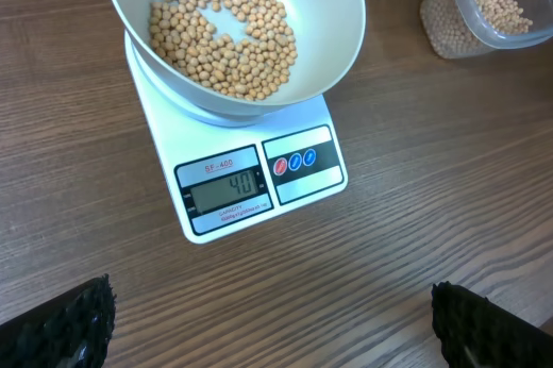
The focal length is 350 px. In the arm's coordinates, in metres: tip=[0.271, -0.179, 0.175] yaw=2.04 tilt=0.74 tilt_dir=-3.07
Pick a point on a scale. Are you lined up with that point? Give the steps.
Scale: at (253, 166)
Spot straight below the gripper: (199, 269)
Offset right in the picture ~ 0.036 m
Offset up in the picture ~ 0.082 m
Picture right, in the arm's axes = (cos(yaw), sin(yaw)) = (cos(2.04), sin(2.04)) = (-0.452, 0.892)
Picture up, in the arm's axes = (-sin(yaw), cos(yaw)) = (-0.892, -0.452)
Move = offset right * picture right + offset up * picture up = 0.036 * (-0.452, 0.892) + 0.082 * (-0.892, -0.452) = (-0.089, -0.005) m
New position = tip + move = (0.271, -0.179) + (-0.089, -0.005) = (0.182, -0.184) m
Length of the move = sqrt((-0.089)**2 + (-0.005)**2) = 0.089 m
Lined up (within 0.02 m)? 0.089 >= 0.02, so no
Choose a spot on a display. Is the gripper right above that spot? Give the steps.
Display: at (218, 193)
Spot straight below the gripper: (199, 269)
Offset right in the picture ~ 0.009 m
Offset up in the picture ~ 0.059 m
Picture right, in the arm's axes = (cos(yaw), sin(yaw)) = (cos(2.04), sin(2.04)) = (-0.452, 0.892)
Picture up, in the arm's axes = (-sin(yaw), cos(yaw)) = (-0.892, -0.452)
Move = offset right * picture right + offset up * picture up = 0.009 * (-0.452, 0.892) + 0.059 * (-0.892, -0.452) = (-0.057, -0.019) m
New position = tip + move = (0.271, -0.179) + (-0.057, -0.019) = (0.214, -0.198) m
Length of the move = sqrt((-0.057)**2 + (-0.019)**2) = 0.060 m
Lined up (within 0.02 m)? 0.060 >= 0.02, so no
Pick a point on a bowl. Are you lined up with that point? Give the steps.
Bowl: at (324, 6)
Spot straight below the gripper: (199, 269)
Offset right in the picture ~ 0.075 m
Offset up in the picture ~ 0.202 m
Picture right, in the arm's axes = (cos(yaw), sin(yaw)) = (cos(2.04), sin(2.04)) = (-0.452, 0.892)
Picture up, in the arm's axes = (-sin(yaw), cos(yaw)) = (-0.892, -0.452)
Move = offset right * picture right + offset up * picture up = 0.075 * (-0.452, 0.892) + 0.202 * (-0.892, -0.452) = (-0.214, -0.024) m
New position = tip + move = (0.271, -0.179) + (-0.214, -0.024) = (0.057, -0.203) m
Length of the move = sqrt((-0.214)**2 + (-0.024)**2) = 0.215 m
Lined up (within 0.02 m)? 0.215 >= 0.02, so no
